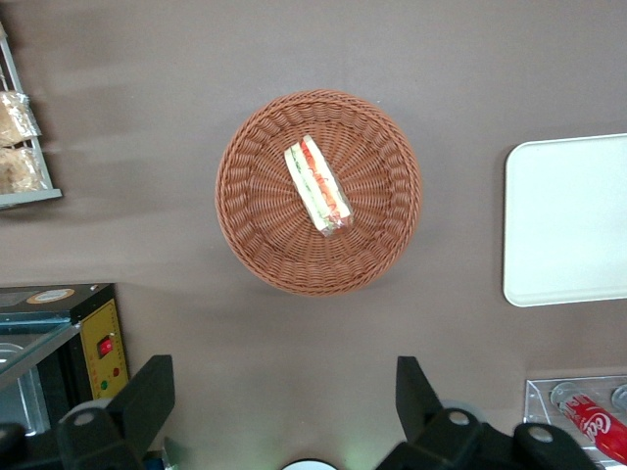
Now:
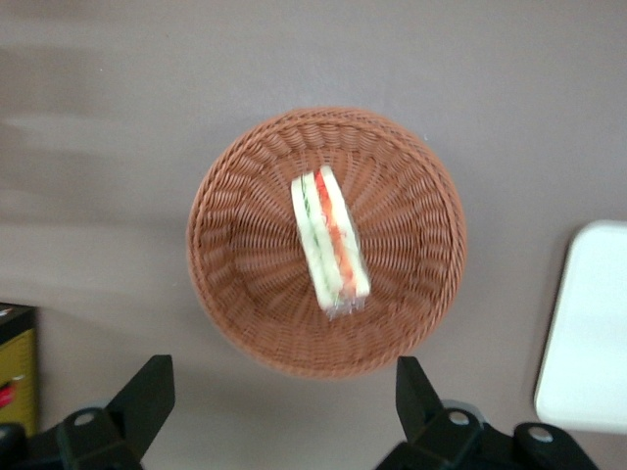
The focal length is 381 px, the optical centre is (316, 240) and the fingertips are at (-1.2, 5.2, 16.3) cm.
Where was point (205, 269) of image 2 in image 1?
[233, 227]
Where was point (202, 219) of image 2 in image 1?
[224, 191]
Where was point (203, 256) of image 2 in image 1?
[230, 217]
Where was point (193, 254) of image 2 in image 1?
[223, 216]
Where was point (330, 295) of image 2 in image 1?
[322, 220]
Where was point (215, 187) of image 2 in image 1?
[229, 165]
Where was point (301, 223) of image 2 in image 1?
[295, 178]
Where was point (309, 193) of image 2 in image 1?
[297, 156]
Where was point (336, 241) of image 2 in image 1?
[321, 184]
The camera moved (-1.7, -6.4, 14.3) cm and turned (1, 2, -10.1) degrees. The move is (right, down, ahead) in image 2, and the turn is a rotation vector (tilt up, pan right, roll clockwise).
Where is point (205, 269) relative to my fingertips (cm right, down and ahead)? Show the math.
Match in image 1: (233, 227)
Lens distortion: small
With the camera's turn undone = (233, 227) rotated by (-1, -2, 10.1) degrees = (222, 218)
Shift in y = 218 - 269 = -51 px
Pixels from centre = 218 - 240 = -22 px
Depth = (focal length * move down - pixels from centre * move ahead) / shift = (381 * (-6.4) - (-22) * 14.3) / (-51) = (-2438.4 - (-314.6)) / (-51) = -2123.8 / (-51) = 41.6 cm
Right of the camera = (x - centre x) * depth / focal length = (205 - 316) * 41.6 / 381 = -12.1 cm
Down from the camera = (y - centre y) * depth / focal length = (269 - 240) * 41.6 / 381 = 3.2 cm
Offset = (right, down, depth) - fingertips = (-12.1, 3.2, 41.6) - (-1.2, 5.2, 16.3) = (-10.9, -2.0, 25.3) cm
Between the fingers? no
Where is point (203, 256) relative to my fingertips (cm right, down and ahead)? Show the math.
Match in image 1: (230, 217)
Lens distortion: small
With the camera's turn undone = (230, 217) rotated by (-1, -2, 10.1) degrees = (221, 207)
Shift in y = 207 - 256 = -49 px
Pixels from centre = 207 - 240 = -33 px
Depth = (focal length * move down - pixels from centre * move ahead) / shift = (381 * (-6.4) - (-33) * 14.3) / (-49) = (-2438.4 - (-471.9)) / (-49) = -1966.5 / (-49) = 40.1 cm
Right of the camera = (x - centre x) * depth / focal length = (203 - 316) * 40.1 / 381 = -11.9 cm
Down from the camera = (y - centre y) * depth / focal length = (256 - 240) * 40.1 / 381 = 1.7 cm
Offset = (right, down, depth) - fingertips = (-11.9, 1.7, 40.1) - (-1.2, 5.2, 16.3) = (-10.7, -3.5, 23.8) cm
Between the fingers? no
